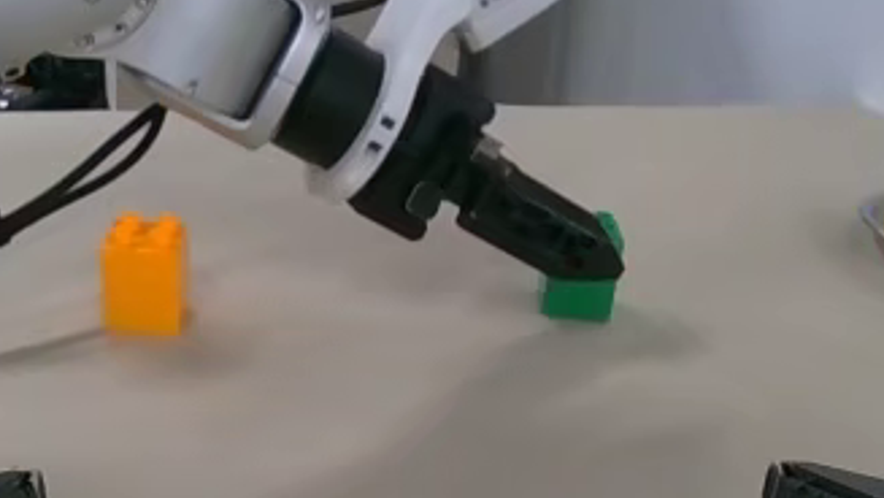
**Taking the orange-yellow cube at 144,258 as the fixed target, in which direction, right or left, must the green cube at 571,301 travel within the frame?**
Left.

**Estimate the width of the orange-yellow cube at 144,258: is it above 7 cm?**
No.

